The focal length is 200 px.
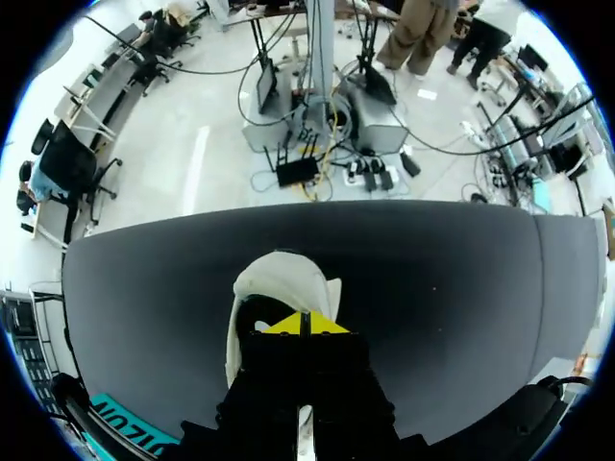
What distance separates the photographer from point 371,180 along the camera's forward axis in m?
0.881

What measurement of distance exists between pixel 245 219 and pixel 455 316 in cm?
29.2

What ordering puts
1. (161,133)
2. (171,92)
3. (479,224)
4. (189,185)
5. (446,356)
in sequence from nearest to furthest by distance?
(446,356), (479,224), (189,185), (161,133), (171,92)

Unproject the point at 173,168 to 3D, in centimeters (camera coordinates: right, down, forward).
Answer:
(-96.8, -48.5, 117.1)

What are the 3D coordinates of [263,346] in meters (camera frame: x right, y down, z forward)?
(-0.020, 0.049, 0.079)

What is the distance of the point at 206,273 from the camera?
0.732 ft

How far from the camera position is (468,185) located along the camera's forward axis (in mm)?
1009

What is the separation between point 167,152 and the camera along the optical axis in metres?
1.217

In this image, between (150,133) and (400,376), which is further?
(150,133)

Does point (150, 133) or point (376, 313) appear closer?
point (376, 313)

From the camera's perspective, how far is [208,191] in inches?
42.92

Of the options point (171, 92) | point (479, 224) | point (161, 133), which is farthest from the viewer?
point (171, 92)

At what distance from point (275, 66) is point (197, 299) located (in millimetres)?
1807

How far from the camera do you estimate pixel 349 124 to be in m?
0.876

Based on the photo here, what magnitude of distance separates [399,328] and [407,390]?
94mm

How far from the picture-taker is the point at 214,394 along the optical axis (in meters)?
0.188

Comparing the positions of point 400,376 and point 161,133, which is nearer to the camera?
point 400,376

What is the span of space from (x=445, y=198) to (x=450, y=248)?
104.8 cm

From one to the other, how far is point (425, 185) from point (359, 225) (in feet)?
3.455

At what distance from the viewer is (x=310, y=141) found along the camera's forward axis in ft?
3.155

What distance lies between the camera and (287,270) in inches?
4.76

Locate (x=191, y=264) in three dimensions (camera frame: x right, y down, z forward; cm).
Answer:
(-14.8, 3.7, 22.7)

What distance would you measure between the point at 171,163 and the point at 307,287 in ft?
5.154
